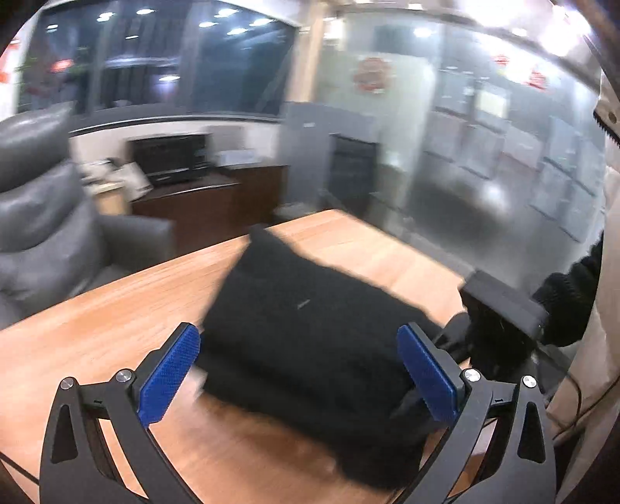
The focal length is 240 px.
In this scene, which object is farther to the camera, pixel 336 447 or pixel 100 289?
pixel 100 289

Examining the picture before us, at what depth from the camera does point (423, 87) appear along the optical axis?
45.21 inches

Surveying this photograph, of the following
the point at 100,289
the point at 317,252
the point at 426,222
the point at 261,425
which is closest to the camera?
the point at 261,425

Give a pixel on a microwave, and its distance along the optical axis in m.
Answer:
[174, 163], 1.136 m

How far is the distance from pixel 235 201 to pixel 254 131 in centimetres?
76.6

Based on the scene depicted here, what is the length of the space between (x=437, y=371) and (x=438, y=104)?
1712 mm

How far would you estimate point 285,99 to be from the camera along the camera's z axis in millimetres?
1813

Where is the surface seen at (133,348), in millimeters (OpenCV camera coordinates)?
(-216, 121, 238)

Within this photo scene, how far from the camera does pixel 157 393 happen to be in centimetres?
6.3

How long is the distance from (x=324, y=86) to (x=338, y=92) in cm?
15.0

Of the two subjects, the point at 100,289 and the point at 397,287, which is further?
the point at 397,287

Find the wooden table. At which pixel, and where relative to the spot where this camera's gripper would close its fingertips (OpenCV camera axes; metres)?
[116,309], offset (-0.278, 0.048, 0.147)

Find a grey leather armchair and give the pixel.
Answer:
[39,216]

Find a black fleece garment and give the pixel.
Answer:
(310, 333)

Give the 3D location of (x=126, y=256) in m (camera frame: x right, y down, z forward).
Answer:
(-0.650, 0.004, 0.727)

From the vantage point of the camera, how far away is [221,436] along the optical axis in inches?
7.14

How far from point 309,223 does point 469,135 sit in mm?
1319

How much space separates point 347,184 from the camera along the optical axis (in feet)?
4.892

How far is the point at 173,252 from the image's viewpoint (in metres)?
0.786

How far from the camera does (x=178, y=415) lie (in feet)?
0.613

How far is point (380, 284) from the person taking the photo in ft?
1.479
